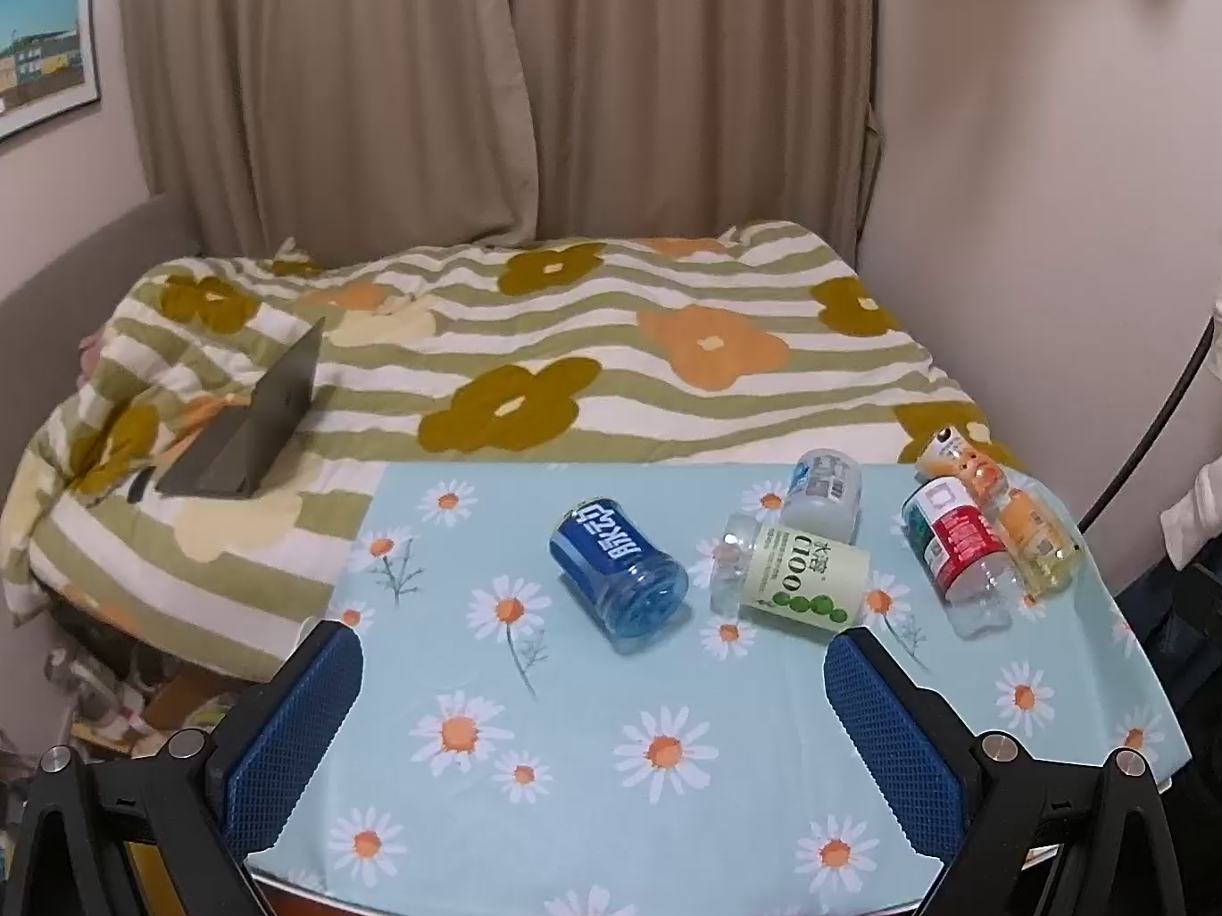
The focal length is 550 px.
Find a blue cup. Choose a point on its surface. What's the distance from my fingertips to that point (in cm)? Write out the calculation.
Where the fingertips would meet: pixel (595, 614), depth ≈ 13.1 cm
Blue cup: pixel (620, 570), depth ≈ 35.0 cm
Forward = object depth - fingertip depth = 35.0 - 13.1 = 21.9 cm
Right of the fingertips ≈ 1.6 cm
Down from the fingertips ≈ 2.9 cm
Distance = √(forward² + right² + down²) = √(21.9² + 1.6² + 2.9²) = 22.1 cm
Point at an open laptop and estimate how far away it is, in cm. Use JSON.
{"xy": [253, 425], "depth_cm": 69.1}
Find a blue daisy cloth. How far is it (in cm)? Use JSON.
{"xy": [601, 728], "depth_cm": 32.8}
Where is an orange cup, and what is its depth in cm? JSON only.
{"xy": [1016, 519], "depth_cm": 38.3}
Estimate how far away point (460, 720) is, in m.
0.332
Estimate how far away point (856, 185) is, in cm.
130.1
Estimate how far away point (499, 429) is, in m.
0.836
